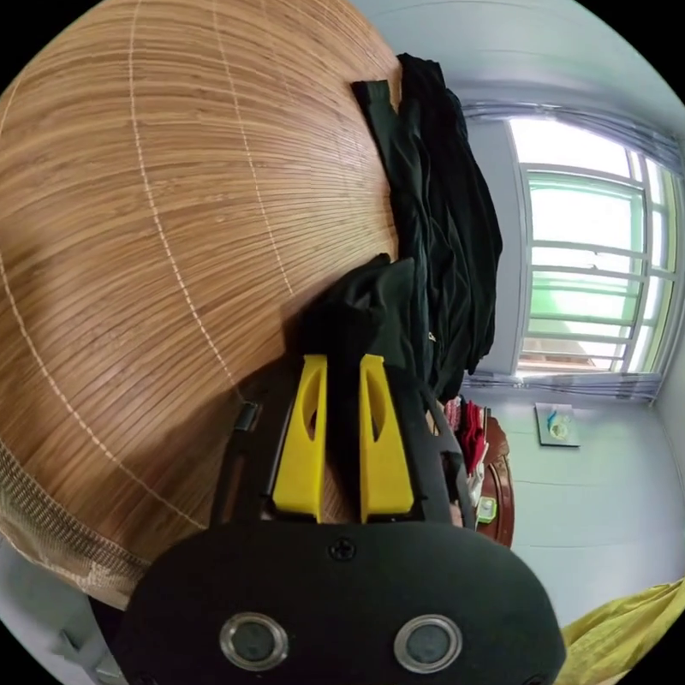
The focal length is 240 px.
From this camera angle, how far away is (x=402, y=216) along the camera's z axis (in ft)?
1.29

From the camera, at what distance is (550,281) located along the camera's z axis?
77.83 inches

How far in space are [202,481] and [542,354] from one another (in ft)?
11.61

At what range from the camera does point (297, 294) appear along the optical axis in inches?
7.12

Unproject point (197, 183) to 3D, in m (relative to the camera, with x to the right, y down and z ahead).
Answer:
(-0.077, -0.087, 0.100)

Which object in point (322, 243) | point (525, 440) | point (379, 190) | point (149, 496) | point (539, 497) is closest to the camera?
point (149, 496)

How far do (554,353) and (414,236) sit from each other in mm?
3233

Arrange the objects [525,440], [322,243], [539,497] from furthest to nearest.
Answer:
[525,440]
[539,497]
[322,243]

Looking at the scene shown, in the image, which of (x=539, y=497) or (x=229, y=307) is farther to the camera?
(x=539, y=497)

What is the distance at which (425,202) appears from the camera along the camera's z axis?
462mm

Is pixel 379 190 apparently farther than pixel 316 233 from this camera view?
Yes

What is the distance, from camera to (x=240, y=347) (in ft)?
0.44

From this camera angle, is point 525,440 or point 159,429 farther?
point 525,440

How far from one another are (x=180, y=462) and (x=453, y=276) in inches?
25.03

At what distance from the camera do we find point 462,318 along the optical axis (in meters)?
0.66

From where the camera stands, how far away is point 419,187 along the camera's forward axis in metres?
0.41

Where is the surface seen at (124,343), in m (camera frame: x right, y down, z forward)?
(-0.091, -0.001, 0.076)

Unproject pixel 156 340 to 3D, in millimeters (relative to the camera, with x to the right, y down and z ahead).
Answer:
(-84, -3, 90)

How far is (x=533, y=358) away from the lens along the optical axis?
2541mm

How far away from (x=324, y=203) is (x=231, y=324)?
15.2 centimetres

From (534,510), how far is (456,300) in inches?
94.06

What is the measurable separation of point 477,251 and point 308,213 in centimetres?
69.3

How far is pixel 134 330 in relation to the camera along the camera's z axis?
8.1 cm
